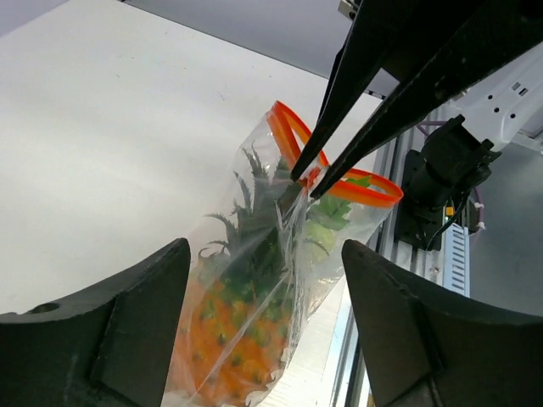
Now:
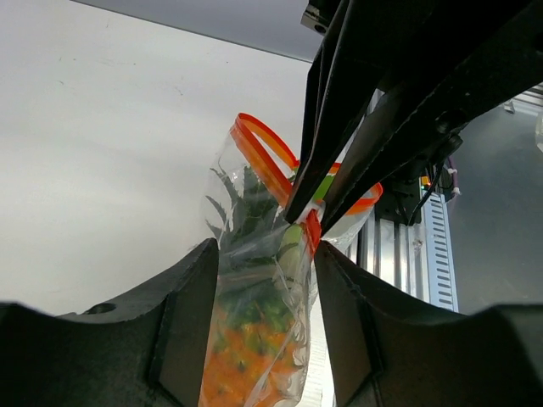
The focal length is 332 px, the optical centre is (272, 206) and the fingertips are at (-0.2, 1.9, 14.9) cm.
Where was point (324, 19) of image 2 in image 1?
[356, 6]
